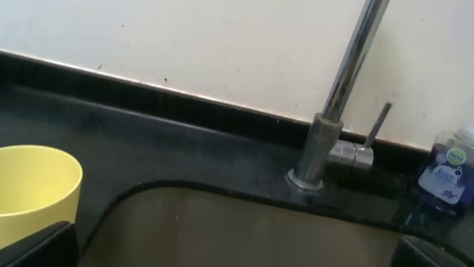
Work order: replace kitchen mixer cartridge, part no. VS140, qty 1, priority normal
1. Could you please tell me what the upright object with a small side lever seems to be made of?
It seems to be made of shiny metal.
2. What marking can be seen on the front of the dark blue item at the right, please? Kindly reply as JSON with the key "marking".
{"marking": "pale label"}
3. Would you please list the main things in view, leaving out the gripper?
Yellow cup, tap, sink, counter, blue bottle
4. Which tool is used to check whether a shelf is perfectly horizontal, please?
A spirit level
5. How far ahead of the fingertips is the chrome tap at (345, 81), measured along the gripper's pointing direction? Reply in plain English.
About 29.9 centimetres along the axis.
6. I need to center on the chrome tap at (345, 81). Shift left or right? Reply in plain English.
Right, that's it.
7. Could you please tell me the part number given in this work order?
VS140
